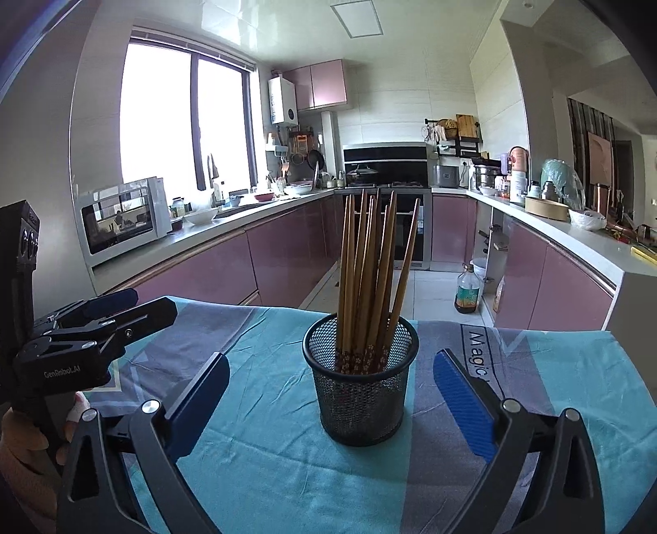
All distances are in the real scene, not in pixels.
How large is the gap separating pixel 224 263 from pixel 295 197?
85.6cm

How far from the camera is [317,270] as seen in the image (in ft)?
6.689

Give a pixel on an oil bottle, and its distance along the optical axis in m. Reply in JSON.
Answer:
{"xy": [467, 290], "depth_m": 1.513}

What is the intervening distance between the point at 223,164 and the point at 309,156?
3.479 feet

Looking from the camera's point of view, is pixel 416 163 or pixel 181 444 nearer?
pixel 181 444

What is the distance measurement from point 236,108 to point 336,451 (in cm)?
246.7

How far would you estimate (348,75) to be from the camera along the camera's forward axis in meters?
2.079

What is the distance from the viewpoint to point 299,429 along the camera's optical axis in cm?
21.1

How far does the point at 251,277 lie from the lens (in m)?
1.168

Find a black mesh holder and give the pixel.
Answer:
(361,384)

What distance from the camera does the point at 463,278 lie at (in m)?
1.536

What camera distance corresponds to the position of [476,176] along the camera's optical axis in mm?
1619

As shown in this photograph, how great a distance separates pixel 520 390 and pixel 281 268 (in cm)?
137.8

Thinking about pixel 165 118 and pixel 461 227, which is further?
pixel 461 227

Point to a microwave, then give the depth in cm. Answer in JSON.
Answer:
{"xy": [123, 218], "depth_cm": 64.3}

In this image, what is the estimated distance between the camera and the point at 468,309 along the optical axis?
5.084 feet

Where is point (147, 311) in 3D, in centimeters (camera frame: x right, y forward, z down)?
(-11.4, 12.7, 1.7)

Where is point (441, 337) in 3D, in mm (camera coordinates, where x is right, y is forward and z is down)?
(145, 301, 70)

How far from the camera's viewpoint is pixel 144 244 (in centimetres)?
77.6

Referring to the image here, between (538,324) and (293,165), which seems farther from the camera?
(293,165)
